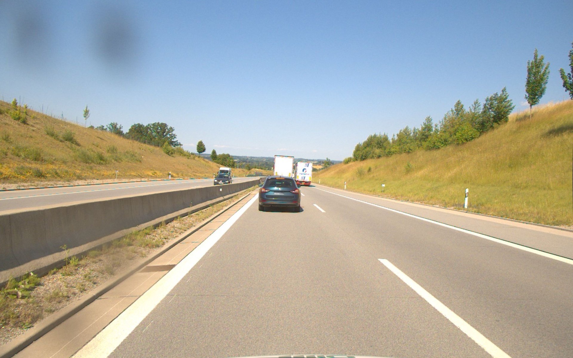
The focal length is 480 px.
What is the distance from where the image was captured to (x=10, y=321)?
187 inches

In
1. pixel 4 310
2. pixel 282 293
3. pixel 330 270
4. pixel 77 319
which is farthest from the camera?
pixel 330 270

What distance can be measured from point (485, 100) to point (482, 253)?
51617mm

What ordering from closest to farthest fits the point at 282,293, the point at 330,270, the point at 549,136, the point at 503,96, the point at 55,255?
the point at 282,293
the point at 55,255
the point at 330,270
the point at 549,136
the point at 503,96

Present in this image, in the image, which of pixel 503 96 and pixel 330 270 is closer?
pixel 330 270

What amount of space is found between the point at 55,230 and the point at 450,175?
37235 millimetres

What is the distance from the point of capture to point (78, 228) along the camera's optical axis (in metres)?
8.04

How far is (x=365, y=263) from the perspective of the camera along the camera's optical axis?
8584mm

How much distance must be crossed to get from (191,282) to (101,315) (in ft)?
5.84

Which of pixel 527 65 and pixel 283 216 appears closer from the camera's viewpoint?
pixel 283 216

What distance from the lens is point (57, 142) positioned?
55172mm

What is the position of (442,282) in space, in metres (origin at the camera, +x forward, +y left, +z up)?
(7.07, -2.22, -1.49)

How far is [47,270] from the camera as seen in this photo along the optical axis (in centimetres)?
657

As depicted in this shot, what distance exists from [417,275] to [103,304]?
464 cm

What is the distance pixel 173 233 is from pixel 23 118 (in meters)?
51.1

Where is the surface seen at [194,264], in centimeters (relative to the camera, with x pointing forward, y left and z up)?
(831, 167, -146)

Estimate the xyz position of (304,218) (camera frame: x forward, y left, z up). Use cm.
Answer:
(1754, -50, -148)

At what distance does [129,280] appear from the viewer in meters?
7.26

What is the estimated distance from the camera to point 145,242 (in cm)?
981

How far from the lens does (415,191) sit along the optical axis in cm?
4144

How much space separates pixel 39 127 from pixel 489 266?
61093 millimetres

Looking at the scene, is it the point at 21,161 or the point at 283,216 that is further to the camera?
the point at 21,161

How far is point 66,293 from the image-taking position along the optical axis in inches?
235
